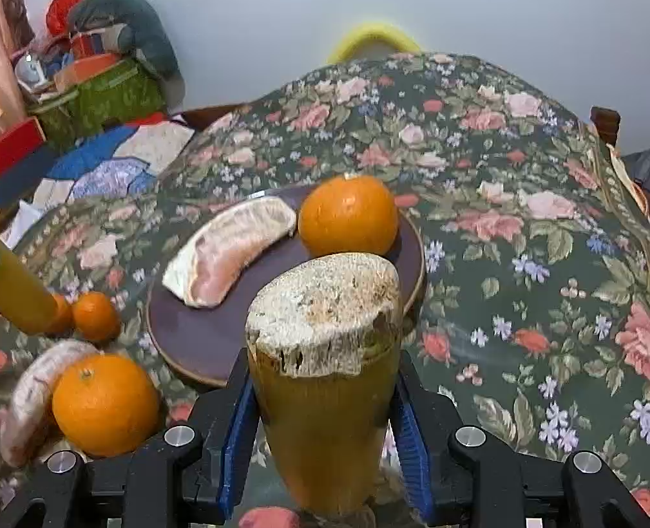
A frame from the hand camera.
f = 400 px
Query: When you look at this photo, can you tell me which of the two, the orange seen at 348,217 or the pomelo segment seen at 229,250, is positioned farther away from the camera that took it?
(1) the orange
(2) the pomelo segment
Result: (2)
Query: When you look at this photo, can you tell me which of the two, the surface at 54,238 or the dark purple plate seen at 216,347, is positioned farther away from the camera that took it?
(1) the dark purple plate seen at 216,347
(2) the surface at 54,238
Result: (2)
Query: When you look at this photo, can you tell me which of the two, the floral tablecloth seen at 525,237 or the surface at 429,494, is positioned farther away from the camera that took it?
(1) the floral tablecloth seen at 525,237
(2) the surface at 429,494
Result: (1)
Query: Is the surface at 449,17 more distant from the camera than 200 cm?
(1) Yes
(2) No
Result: (2)
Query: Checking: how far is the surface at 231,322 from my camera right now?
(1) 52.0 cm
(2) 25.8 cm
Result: (2)
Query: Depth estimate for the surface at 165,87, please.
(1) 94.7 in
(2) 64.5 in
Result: (2)
